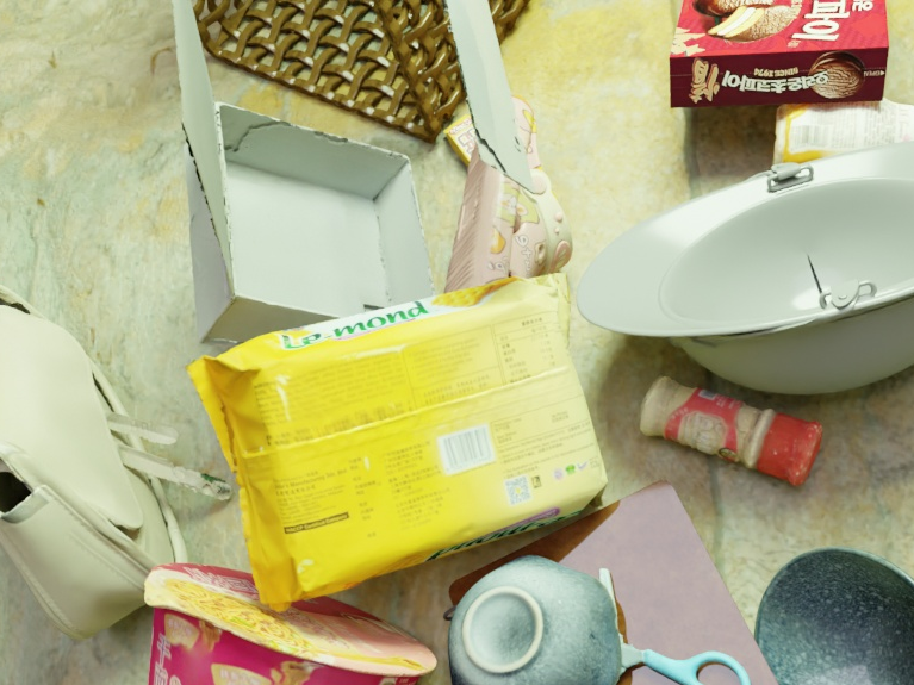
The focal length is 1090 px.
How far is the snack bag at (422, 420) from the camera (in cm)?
65.0
